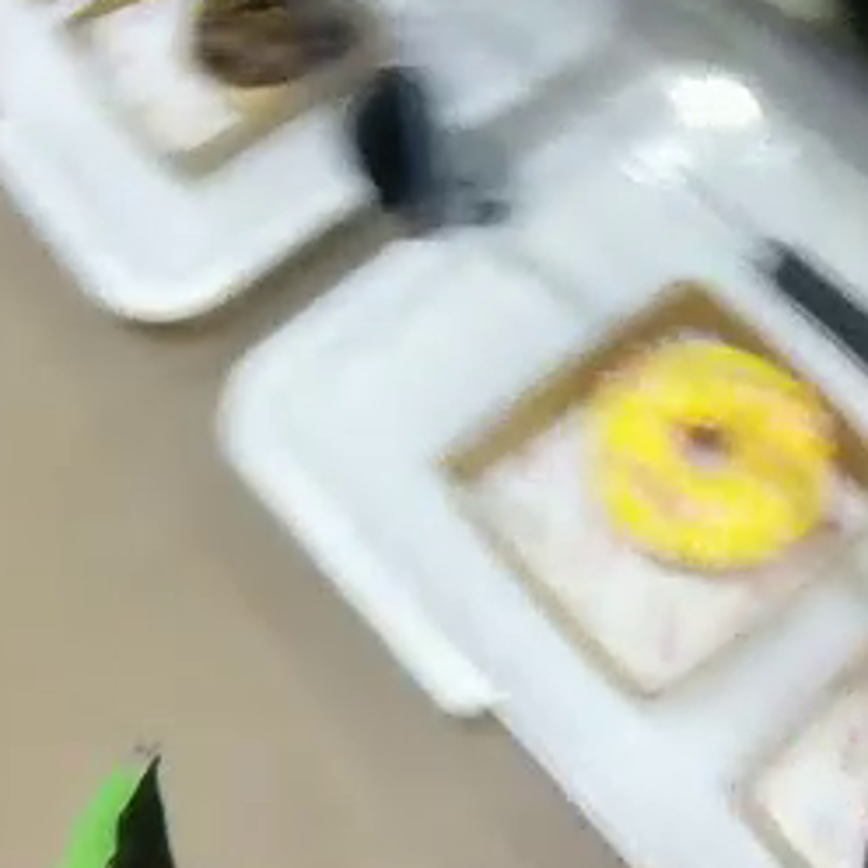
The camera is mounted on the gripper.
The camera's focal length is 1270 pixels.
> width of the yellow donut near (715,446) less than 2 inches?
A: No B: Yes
A
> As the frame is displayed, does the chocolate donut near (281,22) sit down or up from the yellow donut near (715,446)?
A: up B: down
A
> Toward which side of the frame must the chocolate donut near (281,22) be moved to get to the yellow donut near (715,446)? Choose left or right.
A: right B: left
A
